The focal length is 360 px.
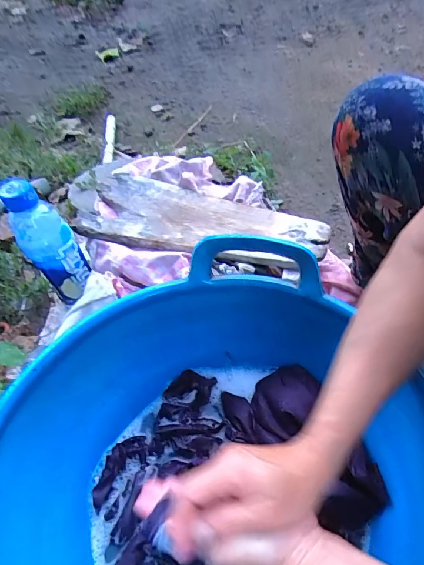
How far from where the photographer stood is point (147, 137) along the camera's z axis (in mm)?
1161

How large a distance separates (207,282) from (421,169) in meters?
0.234

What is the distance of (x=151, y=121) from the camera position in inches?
48.04

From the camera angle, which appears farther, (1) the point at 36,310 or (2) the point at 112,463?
(1) the point at 36,310

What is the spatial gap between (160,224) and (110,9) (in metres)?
1.655

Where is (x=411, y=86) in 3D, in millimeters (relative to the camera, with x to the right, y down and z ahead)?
(187, -176, 344)

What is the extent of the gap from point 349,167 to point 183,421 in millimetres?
339

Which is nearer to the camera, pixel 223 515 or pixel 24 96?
pixel 223 515

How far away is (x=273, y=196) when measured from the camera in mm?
902

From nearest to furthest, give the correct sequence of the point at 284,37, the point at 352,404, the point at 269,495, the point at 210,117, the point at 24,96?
1. the point at 269,495
2. the point at 352,404
3. the point at 210,117
4. the point at 24,96
5. the point at 284,37

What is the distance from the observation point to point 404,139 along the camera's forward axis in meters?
0.339

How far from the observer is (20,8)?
1.956m

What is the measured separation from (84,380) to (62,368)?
32 mm

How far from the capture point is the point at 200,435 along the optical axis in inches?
15.98

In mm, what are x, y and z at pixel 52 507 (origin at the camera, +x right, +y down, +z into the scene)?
(-151, 219, 339)

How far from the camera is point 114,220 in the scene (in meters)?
0.639

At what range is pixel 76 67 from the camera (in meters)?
1.519

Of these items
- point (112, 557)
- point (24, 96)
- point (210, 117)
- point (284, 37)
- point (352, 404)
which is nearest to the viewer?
point (352, 404)

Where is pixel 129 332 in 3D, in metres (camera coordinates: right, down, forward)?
(-0.087, 0.060, 0.409)

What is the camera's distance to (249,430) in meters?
0.393

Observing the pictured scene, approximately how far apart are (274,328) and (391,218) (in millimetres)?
172

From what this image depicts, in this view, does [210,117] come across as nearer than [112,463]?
No

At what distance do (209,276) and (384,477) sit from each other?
0.911ft
